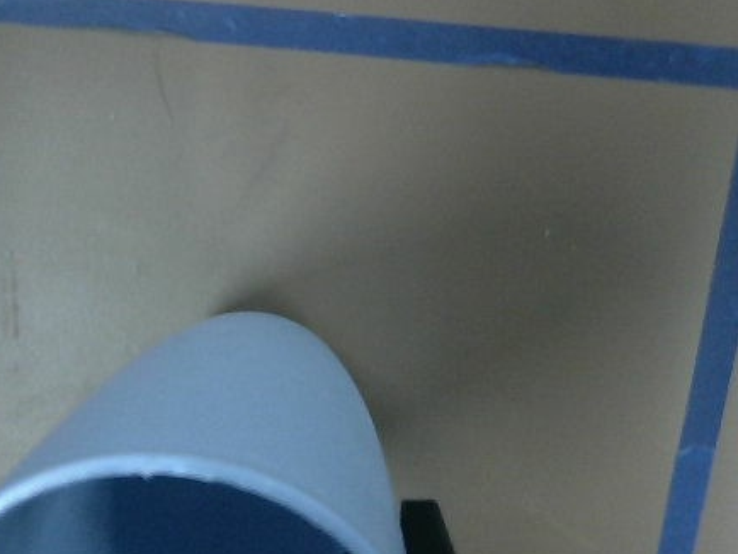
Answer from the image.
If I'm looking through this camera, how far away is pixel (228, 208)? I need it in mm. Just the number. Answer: 207
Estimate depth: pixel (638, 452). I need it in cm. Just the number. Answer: 22
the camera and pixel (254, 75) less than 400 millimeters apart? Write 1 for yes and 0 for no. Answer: 1
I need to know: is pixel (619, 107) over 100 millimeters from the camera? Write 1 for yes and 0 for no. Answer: 1
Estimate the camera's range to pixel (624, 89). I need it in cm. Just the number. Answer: 20
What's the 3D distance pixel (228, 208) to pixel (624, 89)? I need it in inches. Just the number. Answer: 4
